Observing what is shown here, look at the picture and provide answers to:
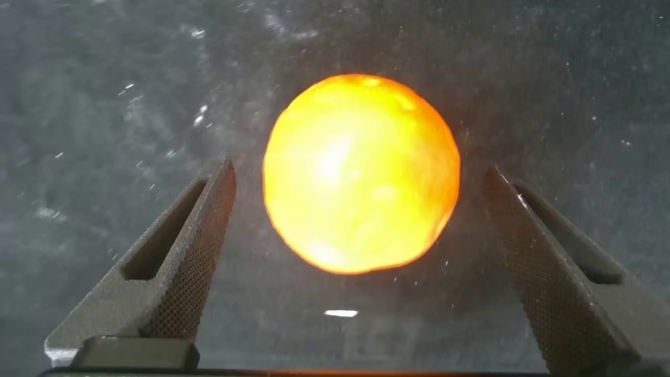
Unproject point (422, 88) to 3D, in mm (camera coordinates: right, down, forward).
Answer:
(39, -45, 148)

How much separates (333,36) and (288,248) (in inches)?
4.44

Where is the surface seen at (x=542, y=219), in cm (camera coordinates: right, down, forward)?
(6.1, 0.8, 9.8)

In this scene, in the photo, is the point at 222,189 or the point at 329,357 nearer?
the point at 222,189

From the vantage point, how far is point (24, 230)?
0.186 meters

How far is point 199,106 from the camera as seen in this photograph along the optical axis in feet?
0.497

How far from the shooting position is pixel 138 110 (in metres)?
0.152

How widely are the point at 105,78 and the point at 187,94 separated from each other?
0.035 meters

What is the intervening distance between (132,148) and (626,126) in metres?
0.231

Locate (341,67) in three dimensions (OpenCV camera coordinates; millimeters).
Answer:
(4, -52, 143)

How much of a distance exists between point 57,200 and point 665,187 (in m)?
0.313

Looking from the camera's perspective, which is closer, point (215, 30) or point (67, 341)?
point (67, 341)

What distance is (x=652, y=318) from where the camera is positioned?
7.1cm

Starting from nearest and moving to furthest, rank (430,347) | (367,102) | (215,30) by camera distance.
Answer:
(367,102) < (215,30) < (430,347)

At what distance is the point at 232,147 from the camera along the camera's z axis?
0.161 m

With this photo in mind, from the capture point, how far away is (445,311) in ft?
0.715

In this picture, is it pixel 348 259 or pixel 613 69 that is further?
pixel 613 69

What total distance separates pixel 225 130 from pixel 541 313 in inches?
5.48

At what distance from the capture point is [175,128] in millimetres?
157

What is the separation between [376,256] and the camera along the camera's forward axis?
109mm

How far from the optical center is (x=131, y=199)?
0.577ft

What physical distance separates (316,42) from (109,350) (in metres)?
0.123

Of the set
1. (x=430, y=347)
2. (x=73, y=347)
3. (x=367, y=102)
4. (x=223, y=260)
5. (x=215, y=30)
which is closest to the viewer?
(x=73, y=347)
